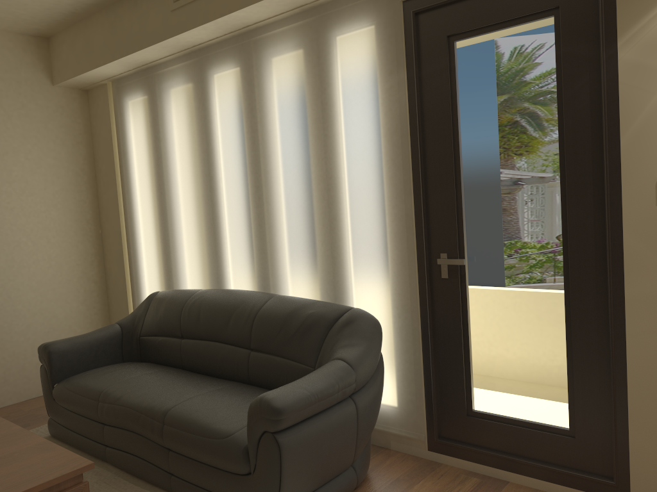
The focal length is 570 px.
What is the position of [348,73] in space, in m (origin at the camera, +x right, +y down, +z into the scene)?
(0.11, -0.97, 3.20)

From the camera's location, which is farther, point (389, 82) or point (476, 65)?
point (389, 82)

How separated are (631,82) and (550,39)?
1.39ft

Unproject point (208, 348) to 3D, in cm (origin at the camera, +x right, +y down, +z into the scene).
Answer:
(-75, 64, 356)

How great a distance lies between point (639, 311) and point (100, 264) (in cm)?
438

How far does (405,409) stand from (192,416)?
1.17 m

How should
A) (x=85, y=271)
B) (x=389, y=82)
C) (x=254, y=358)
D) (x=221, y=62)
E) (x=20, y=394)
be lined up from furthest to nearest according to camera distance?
1. (x=85, y=271)
2. (x=20, y=394)
3. (x=221, y=62)
4. (x=254, y=358)
5. (x=389, y=82)

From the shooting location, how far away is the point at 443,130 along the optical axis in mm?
2906

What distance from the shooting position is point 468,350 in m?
2.96

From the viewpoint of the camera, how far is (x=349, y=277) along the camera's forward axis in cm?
334

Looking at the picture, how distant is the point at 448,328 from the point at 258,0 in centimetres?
210

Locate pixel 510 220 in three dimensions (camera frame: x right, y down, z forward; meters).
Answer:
(0.88, -0.13, 2.76)

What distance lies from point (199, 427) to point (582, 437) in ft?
5.85

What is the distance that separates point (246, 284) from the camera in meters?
3.93

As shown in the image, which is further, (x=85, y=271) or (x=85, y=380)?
(x=85, y=271)

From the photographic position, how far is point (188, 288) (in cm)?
437

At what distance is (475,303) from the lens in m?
2.93

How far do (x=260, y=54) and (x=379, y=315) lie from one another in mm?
1819

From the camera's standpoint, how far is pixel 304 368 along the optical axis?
3038 mm

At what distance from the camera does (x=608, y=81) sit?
2.37 meters

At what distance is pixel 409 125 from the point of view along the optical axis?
118 inches

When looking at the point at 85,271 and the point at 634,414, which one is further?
the point at 85,271

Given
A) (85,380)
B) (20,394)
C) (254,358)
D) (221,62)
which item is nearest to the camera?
(254,358)
